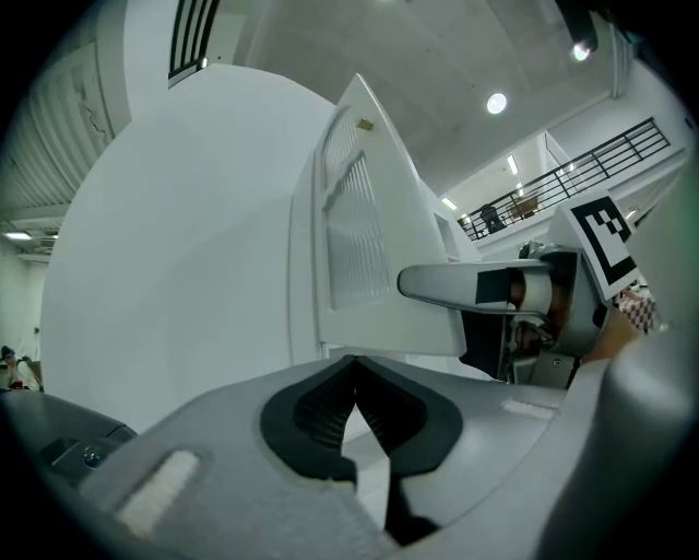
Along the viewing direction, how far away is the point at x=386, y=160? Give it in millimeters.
177 mm.
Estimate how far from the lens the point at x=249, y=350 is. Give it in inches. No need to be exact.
18 in.
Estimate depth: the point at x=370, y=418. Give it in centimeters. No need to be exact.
8 cm.
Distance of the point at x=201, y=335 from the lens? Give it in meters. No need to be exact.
0.38 m.
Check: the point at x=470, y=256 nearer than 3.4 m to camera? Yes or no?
Yes.
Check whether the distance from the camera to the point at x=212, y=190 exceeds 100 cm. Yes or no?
No.
